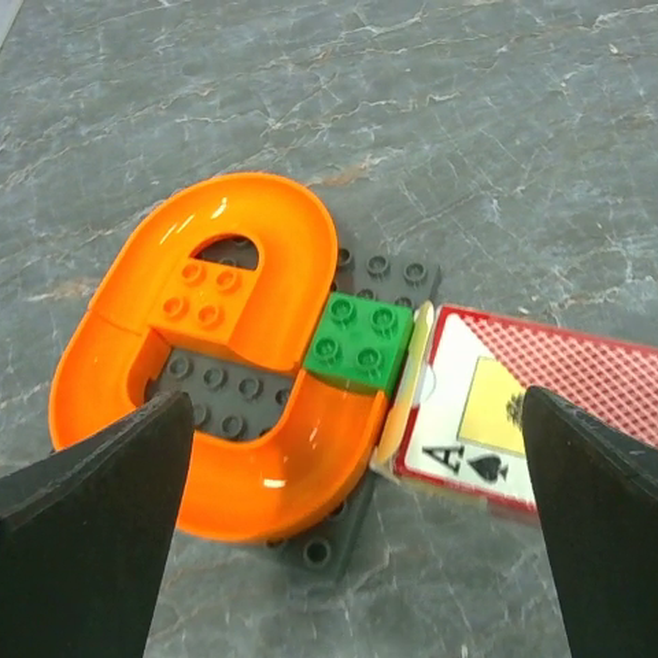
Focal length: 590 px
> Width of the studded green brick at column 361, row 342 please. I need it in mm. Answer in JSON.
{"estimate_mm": 33}
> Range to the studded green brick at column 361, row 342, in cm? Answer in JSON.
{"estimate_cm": 20.8}
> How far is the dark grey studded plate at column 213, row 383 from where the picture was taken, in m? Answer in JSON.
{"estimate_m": 0.231}
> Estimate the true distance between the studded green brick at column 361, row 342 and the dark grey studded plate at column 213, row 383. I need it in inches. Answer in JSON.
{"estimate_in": 2.5}
